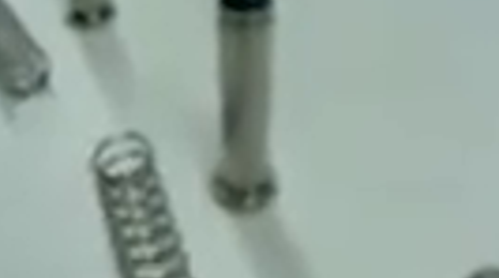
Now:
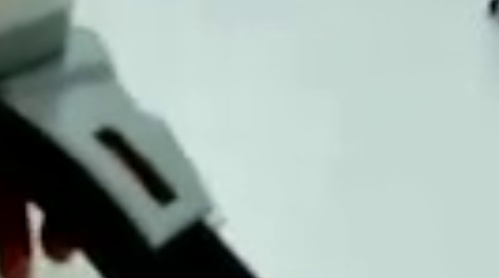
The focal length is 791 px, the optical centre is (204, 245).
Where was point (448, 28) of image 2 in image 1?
out of view
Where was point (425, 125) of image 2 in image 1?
out of view
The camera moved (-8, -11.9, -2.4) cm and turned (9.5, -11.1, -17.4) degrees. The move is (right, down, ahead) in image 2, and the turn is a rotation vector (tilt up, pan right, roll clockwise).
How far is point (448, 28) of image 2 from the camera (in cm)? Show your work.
Same point in image 1: out of view, so can't triangulate
Depth ≈ 54.1 cm
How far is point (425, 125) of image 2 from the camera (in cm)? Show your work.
Same point in image 1: out of view, so can't triangulate
Depth ≈ 44.6 cm
